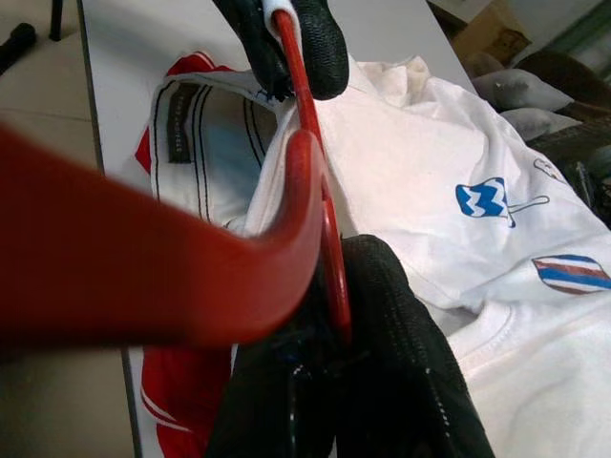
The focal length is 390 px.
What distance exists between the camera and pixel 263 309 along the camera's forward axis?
65 mm

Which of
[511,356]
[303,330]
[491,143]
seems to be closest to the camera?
[303,330]

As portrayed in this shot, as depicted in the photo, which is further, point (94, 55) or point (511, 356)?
point (94, 55)

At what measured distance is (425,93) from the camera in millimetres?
340

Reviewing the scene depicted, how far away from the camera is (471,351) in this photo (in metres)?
0.146

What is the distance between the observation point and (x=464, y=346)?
14.7 cm

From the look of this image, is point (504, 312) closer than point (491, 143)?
Yes

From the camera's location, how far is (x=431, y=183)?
0.814 feet

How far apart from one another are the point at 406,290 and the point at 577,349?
131 millimetres

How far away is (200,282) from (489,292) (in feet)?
0.563

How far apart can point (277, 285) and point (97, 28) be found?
12.52 inches

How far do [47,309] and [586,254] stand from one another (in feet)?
0.881

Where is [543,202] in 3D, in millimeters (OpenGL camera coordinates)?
(165, 16, -266)

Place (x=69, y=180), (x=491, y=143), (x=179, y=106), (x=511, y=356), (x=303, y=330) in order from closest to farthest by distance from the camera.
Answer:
1. (x=69, y=180)
2. (x=303, y=330)
3. (x=511, y=356)
4. (x=179, y=106)
5. (x=491, y=143)

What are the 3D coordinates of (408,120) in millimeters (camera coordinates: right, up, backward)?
(70, 71, -261)

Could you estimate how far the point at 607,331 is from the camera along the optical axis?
16.0 centimetres

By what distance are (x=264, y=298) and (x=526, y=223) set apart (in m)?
0.243

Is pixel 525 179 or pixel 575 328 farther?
pixel 525 179

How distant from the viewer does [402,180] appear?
0.231 metres

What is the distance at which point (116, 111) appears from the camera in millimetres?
262

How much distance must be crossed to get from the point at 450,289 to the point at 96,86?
0.261 meters

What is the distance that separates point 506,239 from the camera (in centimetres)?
24.2

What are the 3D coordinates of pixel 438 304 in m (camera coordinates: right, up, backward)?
(0.064, -0.038, -0.185)
